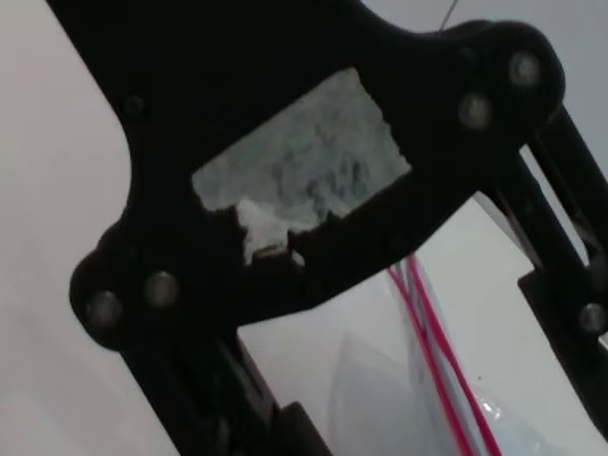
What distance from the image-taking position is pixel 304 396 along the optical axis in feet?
1.339

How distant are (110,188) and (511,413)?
0.700 ft

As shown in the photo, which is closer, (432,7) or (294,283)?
(294,283)

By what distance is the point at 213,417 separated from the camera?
12.1cm

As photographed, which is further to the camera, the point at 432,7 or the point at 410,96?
the point at 432,7

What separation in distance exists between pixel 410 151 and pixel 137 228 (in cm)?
3.2

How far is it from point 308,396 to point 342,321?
5.6cm

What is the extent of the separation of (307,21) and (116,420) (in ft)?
0.896

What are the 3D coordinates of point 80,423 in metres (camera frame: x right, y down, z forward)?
(-0.078, 0.068, 0.344)

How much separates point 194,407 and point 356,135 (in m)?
0.040

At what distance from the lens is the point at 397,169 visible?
10.5 centimetres

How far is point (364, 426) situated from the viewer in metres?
0.409

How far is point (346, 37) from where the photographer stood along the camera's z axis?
0.338ft

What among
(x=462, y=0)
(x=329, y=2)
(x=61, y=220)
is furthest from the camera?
(x=462, y=0)

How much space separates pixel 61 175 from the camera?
1.409 feet

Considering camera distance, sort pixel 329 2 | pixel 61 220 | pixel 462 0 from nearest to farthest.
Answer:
pixel 329 2 < pixel 61 220 < pixel 462 0

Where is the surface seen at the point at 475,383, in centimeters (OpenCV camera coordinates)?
(8.1, 7.4, 46.1)

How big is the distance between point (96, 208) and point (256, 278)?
0.326 meters

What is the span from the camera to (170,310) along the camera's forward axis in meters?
0.110

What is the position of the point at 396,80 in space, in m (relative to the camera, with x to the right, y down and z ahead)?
(0.010, -0.016, 0.104)

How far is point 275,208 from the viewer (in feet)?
0.351

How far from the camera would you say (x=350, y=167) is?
4.15 inches
